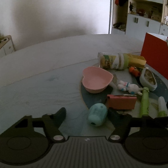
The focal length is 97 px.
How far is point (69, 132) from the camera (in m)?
0.13
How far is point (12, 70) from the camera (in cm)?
27.2
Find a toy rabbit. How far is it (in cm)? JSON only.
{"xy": [129, 87], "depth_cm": 18.4}
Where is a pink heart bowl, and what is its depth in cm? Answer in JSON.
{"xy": [96, 80], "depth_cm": 19.7}
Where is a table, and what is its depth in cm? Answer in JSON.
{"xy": [36, 84], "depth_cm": 20.7}
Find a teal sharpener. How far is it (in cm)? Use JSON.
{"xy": [97, 116], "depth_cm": 12.7}
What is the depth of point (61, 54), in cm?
31.4
